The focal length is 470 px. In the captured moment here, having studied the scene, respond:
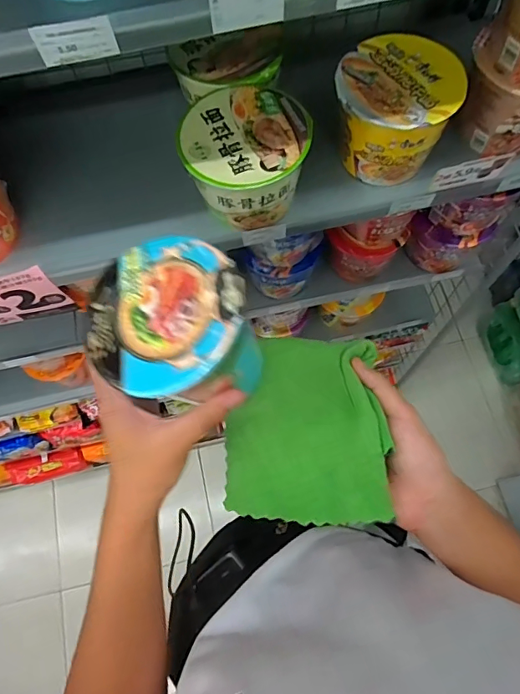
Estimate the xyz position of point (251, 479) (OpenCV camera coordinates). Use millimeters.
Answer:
(-7, 111, 394)

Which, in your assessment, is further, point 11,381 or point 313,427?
point 11,381

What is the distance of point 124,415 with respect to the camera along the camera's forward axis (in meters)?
0.337

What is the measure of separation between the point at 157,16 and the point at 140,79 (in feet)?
1.384

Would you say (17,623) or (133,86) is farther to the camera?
(17,623)

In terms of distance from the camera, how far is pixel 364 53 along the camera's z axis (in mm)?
519

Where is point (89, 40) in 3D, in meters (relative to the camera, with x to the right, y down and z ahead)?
(-0.118, -0.213, 0.326)

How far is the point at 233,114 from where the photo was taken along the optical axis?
0.507m

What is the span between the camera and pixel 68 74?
669 millimetres

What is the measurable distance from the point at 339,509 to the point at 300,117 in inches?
15.55

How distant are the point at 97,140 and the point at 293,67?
0.323 metres

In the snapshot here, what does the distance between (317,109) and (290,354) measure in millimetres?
350

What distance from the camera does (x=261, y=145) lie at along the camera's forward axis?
491 millimetres

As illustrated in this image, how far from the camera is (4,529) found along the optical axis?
1.590 meters

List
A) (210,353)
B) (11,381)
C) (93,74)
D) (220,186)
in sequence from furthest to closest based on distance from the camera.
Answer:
(11,381) → (93,74) → (220,186) → (210,353)

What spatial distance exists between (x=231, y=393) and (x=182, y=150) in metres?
0.290

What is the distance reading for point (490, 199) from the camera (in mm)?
630

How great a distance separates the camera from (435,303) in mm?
1097

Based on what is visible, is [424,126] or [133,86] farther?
[133,86]

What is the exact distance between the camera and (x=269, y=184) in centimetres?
48.2

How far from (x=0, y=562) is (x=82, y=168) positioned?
1.426 meters

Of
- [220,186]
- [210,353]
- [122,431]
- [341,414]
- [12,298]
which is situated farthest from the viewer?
[12,298]

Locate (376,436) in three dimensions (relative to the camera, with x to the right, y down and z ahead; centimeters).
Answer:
(9.3, 7.1, 37.4)
